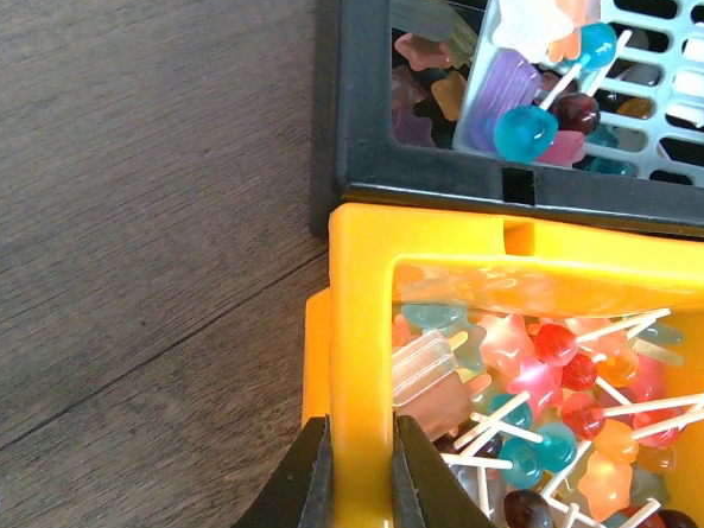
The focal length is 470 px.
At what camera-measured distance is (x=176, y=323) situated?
0.140m

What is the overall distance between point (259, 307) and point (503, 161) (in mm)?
89

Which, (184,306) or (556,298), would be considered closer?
(556,298)

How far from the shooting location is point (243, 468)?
0.456 ft

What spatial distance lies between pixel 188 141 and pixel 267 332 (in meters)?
0.066

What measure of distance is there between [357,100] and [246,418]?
0.100 m

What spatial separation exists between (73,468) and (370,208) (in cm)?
11.3

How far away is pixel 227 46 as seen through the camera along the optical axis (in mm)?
159

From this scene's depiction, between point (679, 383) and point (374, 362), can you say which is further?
point (679, 383)

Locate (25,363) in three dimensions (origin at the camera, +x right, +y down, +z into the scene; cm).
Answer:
(-9.0, 2.7, 12.7)

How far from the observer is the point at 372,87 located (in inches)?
3.56

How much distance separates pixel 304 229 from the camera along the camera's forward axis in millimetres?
156

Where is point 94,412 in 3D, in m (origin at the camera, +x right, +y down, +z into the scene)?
(-0.073, 0.042, 0.130)

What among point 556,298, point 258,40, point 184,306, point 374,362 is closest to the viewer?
point 374,362

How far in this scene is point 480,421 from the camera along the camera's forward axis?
129 mm

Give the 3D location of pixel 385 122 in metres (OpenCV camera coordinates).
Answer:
(0.006, -0.027, 0.088)

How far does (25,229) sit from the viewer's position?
5.22 inches

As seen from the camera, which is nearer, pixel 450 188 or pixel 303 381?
pixel 450 188

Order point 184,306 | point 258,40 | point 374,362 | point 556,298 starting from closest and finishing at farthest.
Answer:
point 374,362 < point 556,298 < point 184,306 < point 258,40

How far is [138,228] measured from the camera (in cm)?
14.1

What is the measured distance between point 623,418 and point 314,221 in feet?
0.388

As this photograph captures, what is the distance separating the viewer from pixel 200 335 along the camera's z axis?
14.2 centimetres
